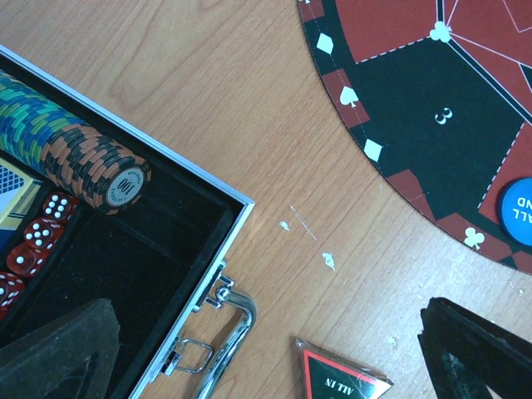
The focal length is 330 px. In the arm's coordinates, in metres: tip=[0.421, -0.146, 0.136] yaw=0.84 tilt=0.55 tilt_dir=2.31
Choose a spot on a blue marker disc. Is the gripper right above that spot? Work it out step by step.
Blue marker disc: at (516, 199)
Spot straight below the gripper: (256, 274)
Error right in the picture ≈ 0.183 m
Error up in the picture ≈ 0.050 m
Picture right, in the arm's axes = (cos(yaw), sin(yaw)) = (cos(0.84), sin(0.84)) = (0.667, 0.745)
Picture up, in the arm's axes = (-sin(yaw), cos(yaw)) = (-0.745, 0.667)
Move = error right × picture right + error up × picture up = 0.183 × (0.667, 0.745) + 0.050 × (-0.745, 0.667) = (0.085, 0.170) m
New position = tip + move = (0.421, -0.146) + (0.085, 0.170) = (0.506, 0.024) m
Length of the move = √(0.085² + 0.170²) = 0.190 m
Lined up (within 0.02 m)? 0.190 ≥ 0.02, so no
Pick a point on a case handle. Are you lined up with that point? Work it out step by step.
Case handle: at (238, 299)
Spot straight below the gripper: (256, 274)
Error right in the picture ≈ -0.011 m
Error up in the picture ≈ -0.013 m
Picture right, in the arm's axes = (cos(yaw), sin(yaw)) = (cos(0.84), sin(0.84)) = (0.667, 0.745)
Picture up, in the arm's axes = (-sin(yaw), cos(yaw)) = (-0.745, 0.667)
Move = error right × picture right + error up × picture up = -0.011 × (0.667, 0.745) + (-0.013) × (-0.745, 0.667) = (0.002, -0.017) m
New position = tip + move = (0.421, -0.146) + (0.002, -0.017) = (0.423, -0.163) m
Length of the move = √(0.002² + (-0.017)²) = 0.017 m
Lined up (within 0.02 m)? 0.017 < 0.02, so yes
